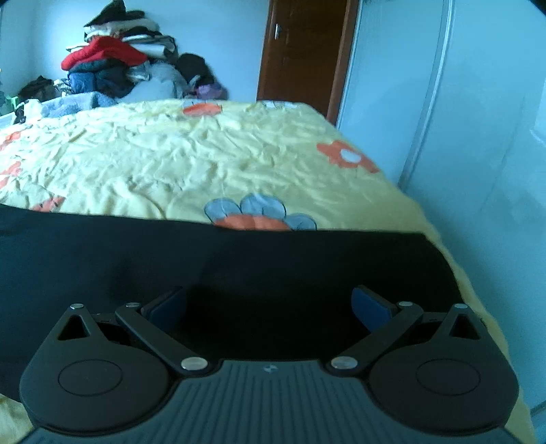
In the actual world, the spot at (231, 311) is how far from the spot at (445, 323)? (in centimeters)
10.4
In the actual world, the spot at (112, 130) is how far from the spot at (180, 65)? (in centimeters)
184.8
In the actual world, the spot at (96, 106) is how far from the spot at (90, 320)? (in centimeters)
108.0
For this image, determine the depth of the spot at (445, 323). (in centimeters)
6.6
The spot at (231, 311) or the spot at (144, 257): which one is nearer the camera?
spot at (231, 311)
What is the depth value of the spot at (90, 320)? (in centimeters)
6.7
